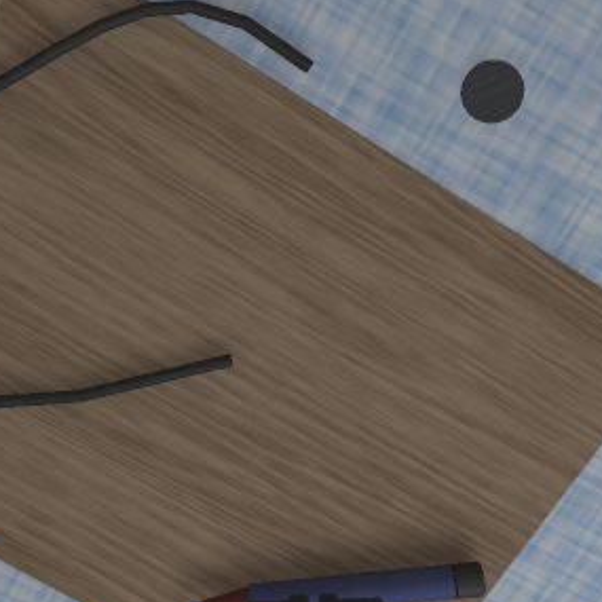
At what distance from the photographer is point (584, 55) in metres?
0.414

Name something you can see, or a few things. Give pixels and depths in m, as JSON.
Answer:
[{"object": "marker", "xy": [362, 584], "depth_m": 0.451}, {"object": "coin", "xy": [493, 91], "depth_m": 0.413}]

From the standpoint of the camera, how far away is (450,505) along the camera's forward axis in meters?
0.457

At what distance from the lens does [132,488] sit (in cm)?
44.6

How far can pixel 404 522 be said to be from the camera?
458 mm

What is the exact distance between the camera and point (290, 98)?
1.343ft

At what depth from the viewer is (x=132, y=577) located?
1.499 feet

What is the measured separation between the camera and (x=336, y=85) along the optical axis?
0.410 metres

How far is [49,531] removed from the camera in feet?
1.474
